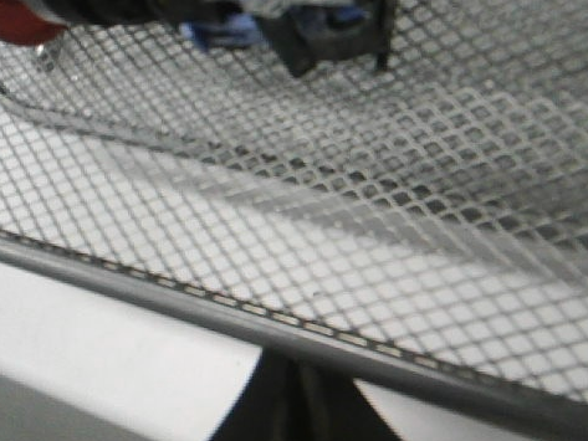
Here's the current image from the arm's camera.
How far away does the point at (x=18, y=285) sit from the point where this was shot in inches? The z-distance from the camera to the point at (x=18, y=285) is 9.8 inches.
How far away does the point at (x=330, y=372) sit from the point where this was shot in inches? The z-distance from the camera to the point at (x=330, y=372) is 3.8 inches.
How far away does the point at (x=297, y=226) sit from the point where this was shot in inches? The z-distance from the camera to the point at (x=297, y=226) is 8.6 inches.
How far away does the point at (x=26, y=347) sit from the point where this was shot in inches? The z-distance from the camera to the point at (x=26, y=347) is 9.5 inches.
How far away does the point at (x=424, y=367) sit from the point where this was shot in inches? The z-distance from the camera to the point at (x=424, y=367) is 3.8 inches.
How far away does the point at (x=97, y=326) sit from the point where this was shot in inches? The z-distance from the camera to the point at (x=97, y=326) is 9.2 inches.
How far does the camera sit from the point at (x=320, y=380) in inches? The distance from the camera to the point at (x=320, y=380) is 3.7 inches.
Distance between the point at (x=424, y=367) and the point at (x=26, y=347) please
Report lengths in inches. The real-world distance between the point at (x=424, y=367) and the point at (x=26, y=347) is approximately 7.6 inches.
